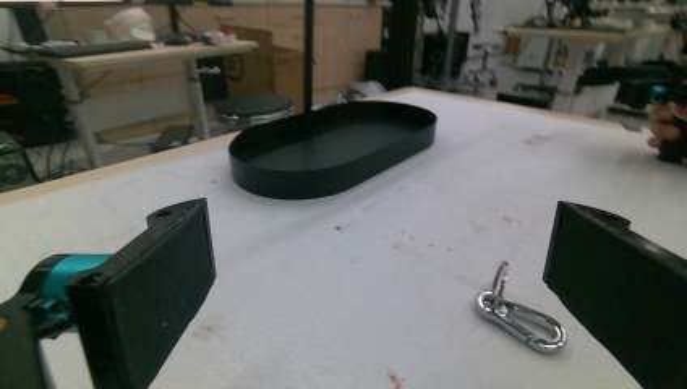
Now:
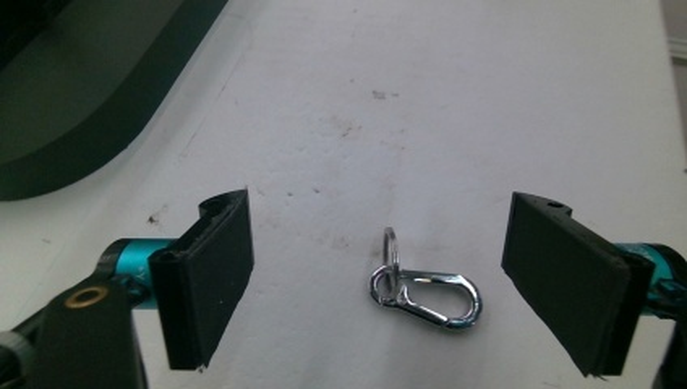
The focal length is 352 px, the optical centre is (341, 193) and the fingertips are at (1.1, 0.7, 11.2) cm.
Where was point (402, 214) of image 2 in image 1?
[511, 276]
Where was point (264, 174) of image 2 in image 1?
[417, 231]
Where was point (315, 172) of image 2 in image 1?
[451, 240]
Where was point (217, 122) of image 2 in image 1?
[393, 201]
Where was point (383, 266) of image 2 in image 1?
[490, 292]
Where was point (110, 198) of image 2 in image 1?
[317, 212]
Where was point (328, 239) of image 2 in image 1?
[451, 273]
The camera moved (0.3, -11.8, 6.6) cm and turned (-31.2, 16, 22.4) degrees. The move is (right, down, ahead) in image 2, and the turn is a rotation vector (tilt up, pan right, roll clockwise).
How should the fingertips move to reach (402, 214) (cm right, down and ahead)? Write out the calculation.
Same point in image 1: (511, 276)
Lens distortion: small
With the camera's turn undone = (511, 276) rotated by (31.2, -16, -22.4) degrees = (389, 32)
Shift in y = 32 − 214 = -182 px
Pixels from centre = 32 − 193 = -161 px
Depth = (focal length × move down − pixels from centre × move ahead) / shift = (352 × (-11.8) − (-161) × 6.6) / (-182) = (-4153.6 − (-1062.6)) / (-182) = -3091 / (-182) = 17.0 cm
Right of the camera = (x − centre x) × depth / focal length = (402 − 341) × 17.0 / 352 = 2.9 cm
Down from the camera = (y − centre y) × depth / focal length = (214 − 193) × 17.0 / 352 = 1.0 cm
From the fingertips = (right, down, depth) − fingertips = (2.9, 1.0, 17.0) − (1.1, 0.7, 11.2) = (1.8, 0.3, 5.8) cm
Between the fingers? no
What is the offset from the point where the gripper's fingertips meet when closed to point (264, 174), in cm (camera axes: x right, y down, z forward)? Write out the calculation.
Same point in image 1: (417, 231)
Lens distortion: small
With the camera's turn undone = (417, 231) rotated by (31.2, -16, -22.4) degrees = (289, 18)
Shift in y = 18 − 174 = -156 px
Pixels from centre = 18 − 193 = -175 px
Depth = (focal length × move down − pixels from centre × move ahead) / shift = (352 × (-11.8) − (-175) × 6.6) / (-156) = (-4153.6 − (-1155)) / (-156) = -2998.6 / (-156) = 19.2 cm
Right of the camera = (x − centre x) × depth / focal length = (264 − 341) × 19.2 / 352 = -4.2 cm
Down from the camera = (y − centre y) × depth / focal length = (174 − 193) × 19.2 / 352 = -1.0 cm
From the fingertips = (right, down, depth) − fingertips = (-4.2, -1.0, 19.2) − (1.1, 0.7, 11.2) = (-5.3, -1.7, 8.0) cm
Between the fingers? no
